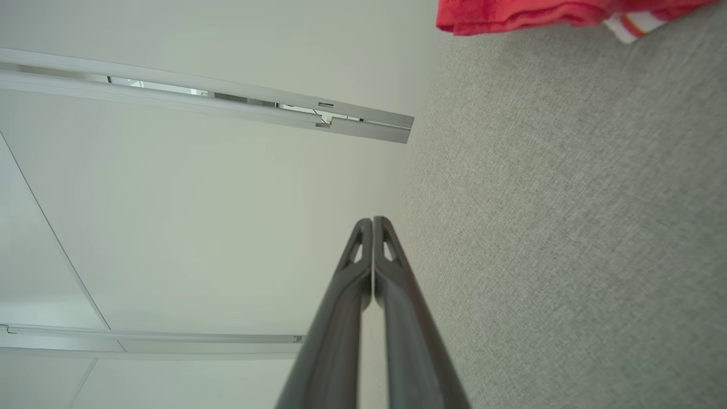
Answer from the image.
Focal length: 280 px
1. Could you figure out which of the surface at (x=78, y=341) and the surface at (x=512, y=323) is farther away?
the surface at (x=78, y=341)
